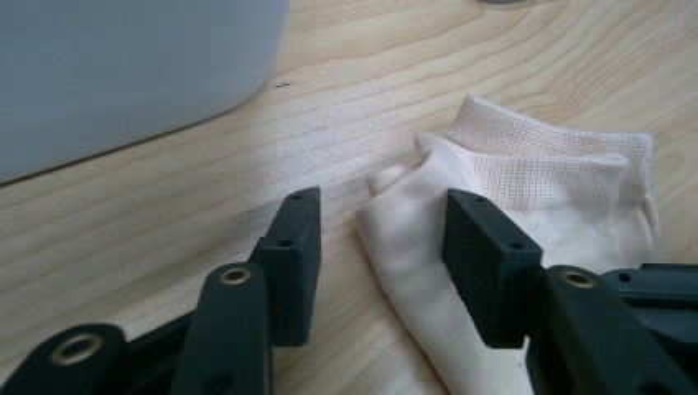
[request] How far off is the surface at (654, 269) from the point at pixel (558, 148)? Roughly is fine. Say it as you would aloud.
[reply] Four centimetres.
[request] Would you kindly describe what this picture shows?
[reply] A black two-fingered gripper is positioned over a cream, sock-like piece of fabric with ribbed edging on a light wood-grain surface, with part of a pale, smooth container at the upper left.
[request] Please report the distance between the lens and the surface at (455, 292). Roughly is fine. Say it as you would aloud.
[reply] Nine centimetres.
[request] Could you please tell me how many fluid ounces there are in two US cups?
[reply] There are 16 US fluid ounces in two US cups.
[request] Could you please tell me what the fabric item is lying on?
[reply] The fabric item is lying on a light wood-grain surface.
